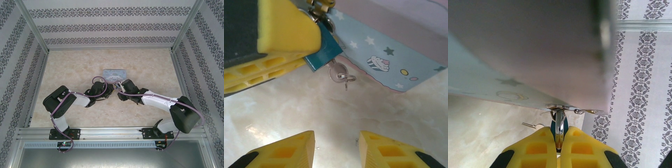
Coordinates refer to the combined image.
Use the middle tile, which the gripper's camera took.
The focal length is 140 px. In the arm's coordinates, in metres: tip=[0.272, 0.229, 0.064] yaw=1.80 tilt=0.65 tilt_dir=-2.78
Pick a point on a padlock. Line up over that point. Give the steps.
Padlock: at (323, 49)
Where the gripper would land: (341, 128)
Gap right in the picture ≈ -0.007 m
Gap up in the picture ≈ 0.055 m
Picture right, in the arm's axes = (cos(yaw), sin(yaw)) = (cos(1.80), sin(1.80)) = (-0.227, 0.974)
Picture up, in the arm's axes = (-sin(yaw), cos(yaw)) = (-0.974, -0.227)
Move = gap right × picture right + gap up × picture up = -0.007 × (-0.227, 0.974) + 0.055 × (-0.974, -0.227) = (-0.052, -0.019) m
New position = tip + move = (0.272, 0.229) + (-0.052, -0.019) = (0.220, 0.210) m
Length of the move = √((-0.052)² + (-0.019)²) = 0.055 m
Already lined up (within 0.02 m)? 0.055 ≥ 0.02, so no
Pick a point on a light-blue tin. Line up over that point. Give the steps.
Light-blue tin: at (388, 52)
Where the gripper would land: (341, 128)
Gap right in the picture ≈ 0.034 m
Gap up in the picture ≈ 0.053 m
Picture right, in the arm's axes = (cos(yaw), sin(yaw)) = (cos(1.80), sin(1.80)) = (-0.227, 0.974)
Picture up, in the arm's axes = (-sin(yaw), cos(yaw)) = (-0.974, -0.227)
Move = gap right × picture right + gap up × picture up = 0.034 × (-0.227, 0.974) + 0.053 × (-0.974, -0.227) = (-0.059, 0.021) m
New position = tip + move = (0.272, 0.229) + (-0.059, 0.021) = (0.213, 0.250) m
Length of the move = √((-0.059)² + 0.021²) = 0.063 m
Already lined up (within 0.02 m)? 0.063 ≥ 0.02, so no
